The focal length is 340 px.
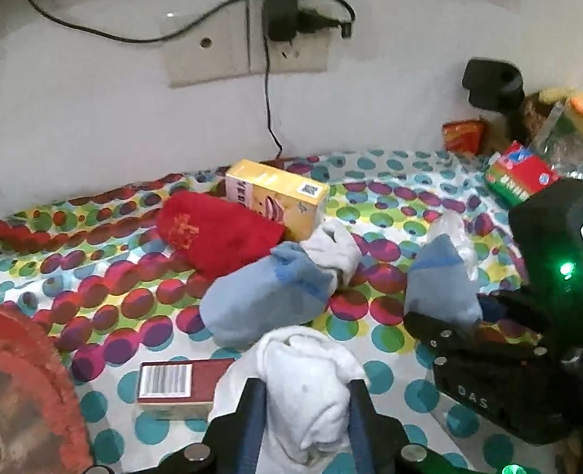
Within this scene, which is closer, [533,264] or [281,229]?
[533,264]

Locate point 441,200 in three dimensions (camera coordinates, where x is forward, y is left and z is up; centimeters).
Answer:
(36.0, -17.0, 4.6)

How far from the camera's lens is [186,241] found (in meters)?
0.254

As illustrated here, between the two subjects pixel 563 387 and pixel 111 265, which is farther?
pixel 111 265

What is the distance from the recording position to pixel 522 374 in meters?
0.122

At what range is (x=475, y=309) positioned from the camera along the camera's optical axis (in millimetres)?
200

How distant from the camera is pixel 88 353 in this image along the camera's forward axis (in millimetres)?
215

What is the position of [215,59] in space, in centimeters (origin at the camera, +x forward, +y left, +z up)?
(31.0, 7.8, 18.6)

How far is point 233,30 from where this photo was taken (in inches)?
11.54

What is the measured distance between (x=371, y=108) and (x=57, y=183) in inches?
15.39

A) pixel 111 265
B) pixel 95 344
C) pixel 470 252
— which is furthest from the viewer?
pixel 111 265

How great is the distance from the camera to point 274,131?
15.38 inches

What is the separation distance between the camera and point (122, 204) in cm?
35.4

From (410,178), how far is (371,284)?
0.186m

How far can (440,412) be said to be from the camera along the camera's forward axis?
7.14 inches

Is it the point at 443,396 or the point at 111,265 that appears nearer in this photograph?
the point at 443,396

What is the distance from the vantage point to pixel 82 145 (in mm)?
321

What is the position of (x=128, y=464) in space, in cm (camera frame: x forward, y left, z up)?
(15.5, 10.3, -13.3)

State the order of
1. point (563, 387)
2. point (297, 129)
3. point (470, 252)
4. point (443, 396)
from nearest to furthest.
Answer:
point (563, 387) → point (443, 396) → point (470, 252) → point (297, 129)

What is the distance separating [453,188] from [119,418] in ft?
1.358

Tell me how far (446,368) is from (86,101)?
15.58 inches

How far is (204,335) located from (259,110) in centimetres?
25.6

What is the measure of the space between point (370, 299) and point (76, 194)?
0.354 m
